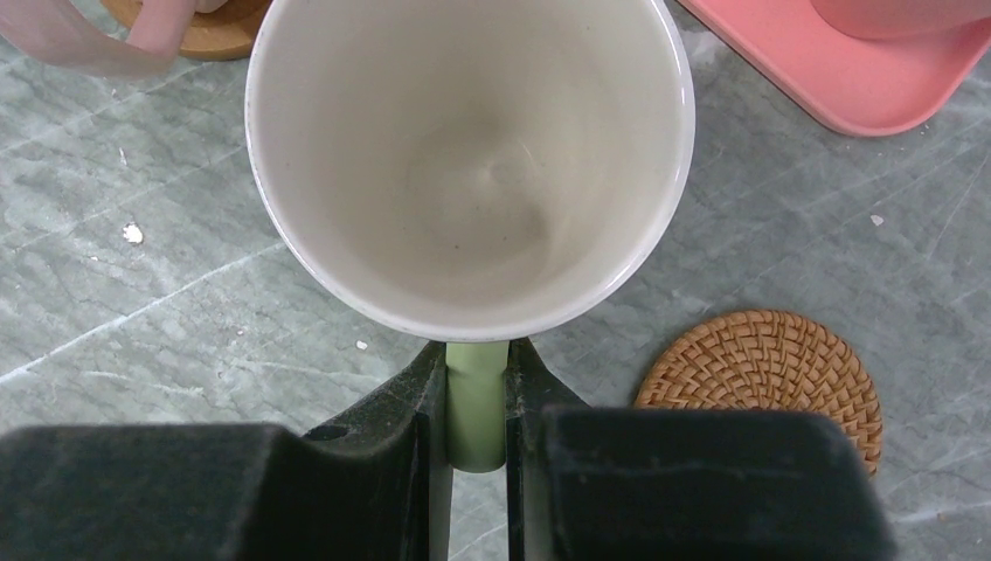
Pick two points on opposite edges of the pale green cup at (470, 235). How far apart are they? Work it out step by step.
Actual span ≈ 6.6 cm
Edge pixels: (282, 235), (662, 235)
Span in pixels = 662 − 282 = 380 px
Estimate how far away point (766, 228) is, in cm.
20.7
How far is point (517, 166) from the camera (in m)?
0.144
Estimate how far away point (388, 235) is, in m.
0.122
